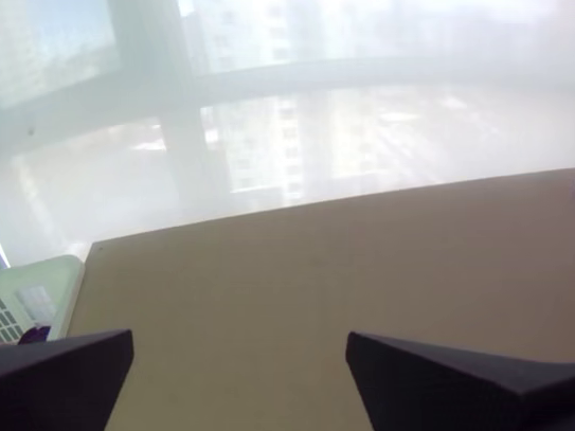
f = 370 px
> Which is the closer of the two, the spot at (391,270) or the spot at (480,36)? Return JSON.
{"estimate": "spot at (391,270)"}
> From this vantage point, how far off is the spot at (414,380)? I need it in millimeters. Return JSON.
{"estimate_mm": 72}
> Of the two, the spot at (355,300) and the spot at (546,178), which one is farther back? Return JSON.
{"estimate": "spot at (546,178)"}
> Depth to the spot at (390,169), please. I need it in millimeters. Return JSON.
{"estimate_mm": 851}
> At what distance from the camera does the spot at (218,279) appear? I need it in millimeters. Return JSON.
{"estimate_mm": 477}
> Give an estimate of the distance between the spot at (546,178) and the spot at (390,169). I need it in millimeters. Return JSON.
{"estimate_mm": 383}
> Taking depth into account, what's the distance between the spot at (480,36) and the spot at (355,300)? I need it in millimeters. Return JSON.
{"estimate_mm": 714}
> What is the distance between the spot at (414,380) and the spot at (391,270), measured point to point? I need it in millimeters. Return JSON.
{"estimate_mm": 408}
